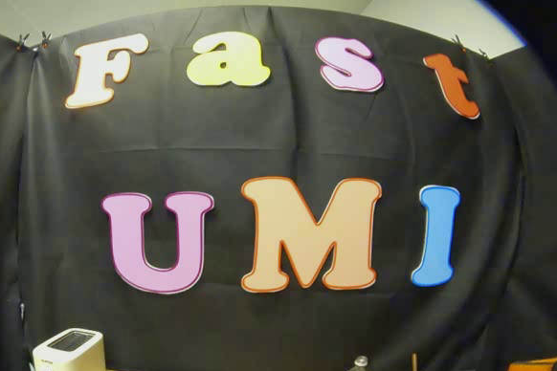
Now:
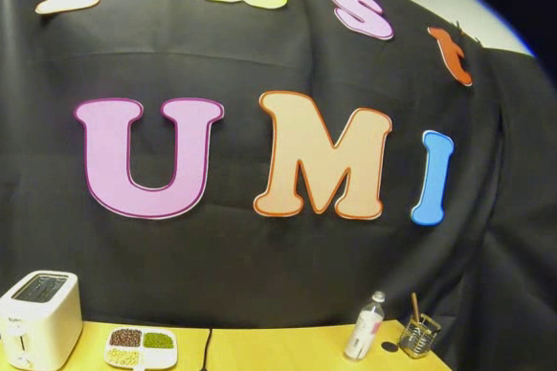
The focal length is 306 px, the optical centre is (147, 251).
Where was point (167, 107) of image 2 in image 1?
[169, 201]
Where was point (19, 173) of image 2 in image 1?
[62, 251]
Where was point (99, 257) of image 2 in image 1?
[124, 321]
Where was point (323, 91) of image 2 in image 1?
[308, 166]
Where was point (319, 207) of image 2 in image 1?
[305, 281]
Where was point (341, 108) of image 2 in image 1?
[325, 182]
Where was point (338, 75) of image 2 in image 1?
[323, 146]
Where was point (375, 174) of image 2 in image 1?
[365, 244]
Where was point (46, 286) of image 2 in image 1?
[77, 340]
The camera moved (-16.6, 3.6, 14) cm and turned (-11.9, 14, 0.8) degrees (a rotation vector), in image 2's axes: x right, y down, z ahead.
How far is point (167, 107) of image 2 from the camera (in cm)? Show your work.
In image 1: (169, 201)
Lens distortion: too large to triangulate
Depth by eye ≈ 56.0 cm
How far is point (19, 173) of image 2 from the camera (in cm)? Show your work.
In image 1: (62, 251)
Lens distortion: too large to triangulate
Depth by eye ≈ 66.6 cm
